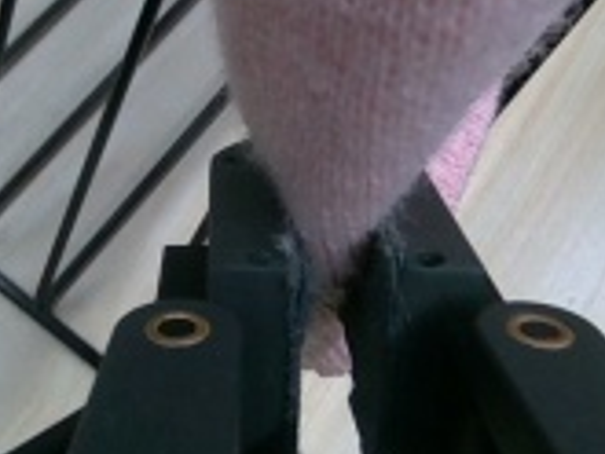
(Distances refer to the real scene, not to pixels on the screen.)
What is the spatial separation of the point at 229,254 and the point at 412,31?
0.030m

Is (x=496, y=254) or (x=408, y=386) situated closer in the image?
(x=408, y=386)

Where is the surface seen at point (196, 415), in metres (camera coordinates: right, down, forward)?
(-0.008, 0.015, 0.063)

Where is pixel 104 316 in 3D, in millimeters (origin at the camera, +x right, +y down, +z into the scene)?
(-60, 27, 238)

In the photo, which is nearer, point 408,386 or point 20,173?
point 408,386

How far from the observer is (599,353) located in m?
0.073

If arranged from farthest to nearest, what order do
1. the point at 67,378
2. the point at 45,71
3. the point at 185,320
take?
the point at 45,71 > the point at 67,378 > the point at 185,320

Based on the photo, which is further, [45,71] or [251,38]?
[45,71]

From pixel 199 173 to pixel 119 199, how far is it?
27 mm

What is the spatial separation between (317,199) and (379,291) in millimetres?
12

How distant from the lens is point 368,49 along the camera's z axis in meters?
0.072

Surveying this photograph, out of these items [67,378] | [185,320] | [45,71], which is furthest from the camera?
[45,71]

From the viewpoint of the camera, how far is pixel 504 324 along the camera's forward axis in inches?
3.05

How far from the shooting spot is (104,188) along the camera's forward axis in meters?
0.249

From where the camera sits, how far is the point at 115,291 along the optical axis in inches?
9.48

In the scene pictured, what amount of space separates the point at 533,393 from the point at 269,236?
33 millimetres

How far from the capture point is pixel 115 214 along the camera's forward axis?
9.68 inches

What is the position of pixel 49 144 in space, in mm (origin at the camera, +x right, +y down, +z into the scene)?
(-81, -26, 248)

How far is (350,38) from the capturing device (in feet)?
0.236

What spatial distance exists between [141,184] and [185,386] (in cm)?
19.1

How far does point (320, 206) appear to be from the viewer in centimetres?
9.0

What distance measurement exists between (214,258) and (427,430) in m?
0.028

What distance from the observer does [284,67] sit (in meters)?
0.077
